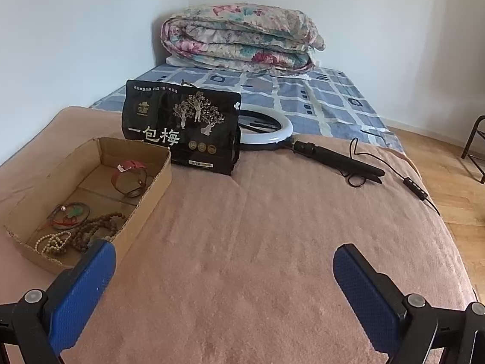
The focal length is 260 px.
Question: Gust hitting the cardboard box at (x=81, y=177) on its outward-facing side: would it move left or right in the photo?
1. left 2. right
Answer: 2.

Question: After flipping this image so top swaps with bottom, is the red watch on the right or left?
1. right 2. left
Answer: 2.

